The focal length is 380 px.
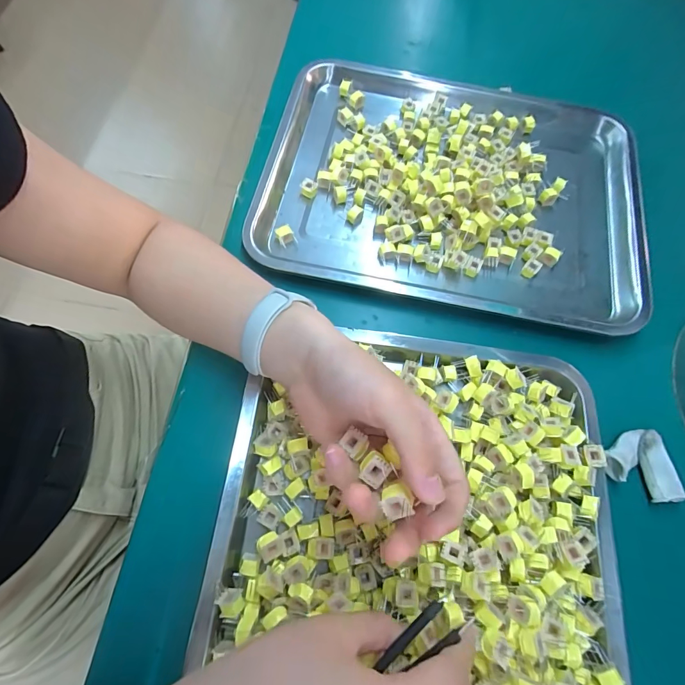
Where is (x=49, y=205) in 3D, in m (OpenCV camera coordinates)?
(-0.188, -0.088, 0.246)

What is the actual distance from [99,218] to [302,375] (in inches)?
7.57

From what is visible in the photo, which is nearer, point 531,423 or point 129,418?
point 531,423

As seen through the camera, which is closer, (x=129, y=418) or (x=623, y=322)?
(x=623, y=322)

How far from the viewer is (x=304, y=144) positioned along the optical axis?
1.464 feet

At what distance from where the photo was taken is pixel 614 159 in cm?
42.7

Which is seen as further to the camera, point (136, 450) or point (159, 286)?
point (136, 450)

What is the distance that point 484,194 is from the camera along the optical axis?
375 millimetres

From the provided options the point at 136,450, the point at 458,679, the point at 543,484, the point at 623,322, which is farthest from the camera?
the point at 136,450

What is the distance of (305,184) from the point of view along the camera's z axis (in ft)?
1.33

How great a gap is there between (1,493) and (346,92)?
52.4 centimetres

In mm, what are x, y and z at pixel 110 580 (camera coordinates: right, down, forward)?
(-254, 260, 424)

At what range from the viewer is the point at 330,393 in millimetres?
228

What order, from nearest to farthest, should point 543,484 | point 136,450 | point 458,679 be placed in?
point 458,679 < point 543,484 < point 136,450

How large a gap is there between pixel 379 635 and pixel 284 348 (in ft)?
0.57

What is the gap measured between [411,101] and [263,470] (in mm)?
430

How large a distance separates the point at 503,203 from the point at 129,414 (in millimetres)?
481

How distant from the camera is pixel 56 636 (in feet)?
1.28

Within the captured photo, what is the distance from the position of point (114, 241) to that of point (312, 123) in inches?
11.11

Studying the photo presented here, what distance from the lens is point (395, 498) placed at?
208 millimetres

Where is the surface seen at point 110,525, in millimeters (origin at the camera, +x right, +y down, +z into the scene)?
(-244, 192, 407)

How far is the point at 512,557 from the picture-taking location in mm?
264

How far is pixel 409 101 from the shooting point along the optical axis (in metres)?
0.45
